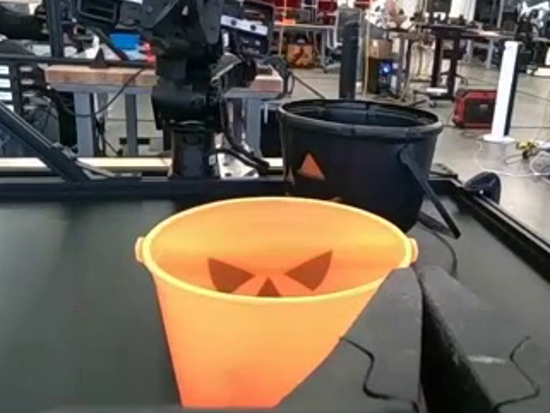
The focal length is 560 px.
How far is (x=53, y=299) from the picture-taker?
481 millimetres

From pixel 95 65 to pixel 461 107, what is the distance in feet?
12.383

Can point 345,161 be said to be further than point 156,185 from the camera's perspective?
No

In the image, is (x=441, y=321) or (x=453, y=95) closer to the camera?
(x=441, y=321)

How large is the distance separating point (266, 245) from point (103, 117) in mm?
1874

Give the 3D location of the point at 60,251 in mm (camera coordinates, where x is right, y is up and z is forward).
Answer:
(-202, -43, 571)

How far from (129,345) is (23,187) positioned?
0.379 metres

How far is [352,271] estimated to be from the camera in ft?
1.189

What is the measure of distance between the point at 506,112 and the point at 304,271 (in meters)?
4.569

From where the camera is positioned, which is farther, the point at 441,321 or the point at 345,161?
the point at 345,161

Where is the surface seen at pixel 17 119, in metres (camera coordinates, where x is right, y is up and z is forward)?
(-0.295, 0.102, 0.702)

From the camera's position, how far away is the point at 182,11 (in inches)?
21.17

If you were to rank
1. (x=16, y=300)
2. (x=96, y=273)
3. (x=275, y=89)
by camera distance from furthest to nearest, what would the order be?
1. (x=275, y=89)
2. (x=96, y=273)
3. (x=16, y=300)

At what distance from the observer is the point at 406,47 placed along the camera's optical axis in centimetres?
504.4

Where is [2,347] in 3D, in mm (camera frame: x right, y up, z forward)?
(-186, -98, 418)

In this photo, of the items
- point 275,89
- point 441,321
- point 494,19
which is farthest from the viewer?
point 494,19

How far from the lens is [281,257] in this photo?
383mm

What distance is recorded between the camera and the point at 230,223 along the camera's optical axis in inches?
14.53

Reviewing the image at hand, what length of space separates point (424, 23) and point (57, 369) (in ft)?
17.095

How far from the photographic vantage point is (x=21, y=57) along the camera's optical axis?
2136 millimetres

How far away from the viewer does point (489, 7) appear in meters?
4.889

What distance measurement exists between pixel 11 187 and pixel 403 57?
15.732ft

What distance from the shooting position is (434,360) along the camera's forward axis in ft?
0.273
